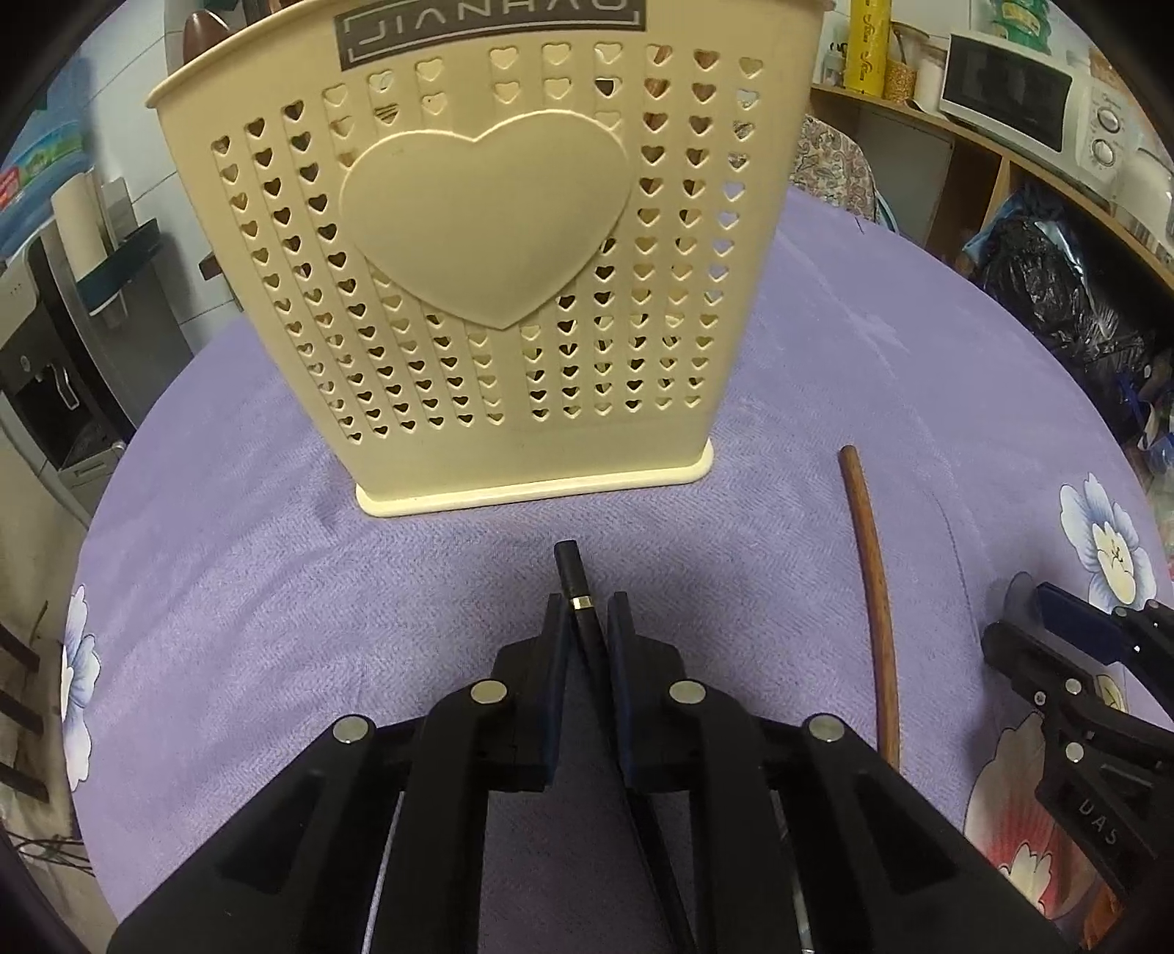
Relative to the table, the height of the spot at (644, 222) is 9.1 centimeters.
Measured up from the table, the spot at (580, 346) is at 5.9 centimeters.
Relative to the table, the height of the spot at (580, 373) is 5.0 centimeters.
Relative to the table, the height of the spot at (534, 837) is 0.0 centimeters.
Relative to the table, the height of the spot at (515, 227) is 9.3 centimeters.
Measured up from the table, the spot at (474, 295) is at 7.7 centimeters.
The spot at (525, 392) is 4.6 centimeters above the table.
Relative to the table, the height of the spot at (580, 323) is 6.6 centimeters.
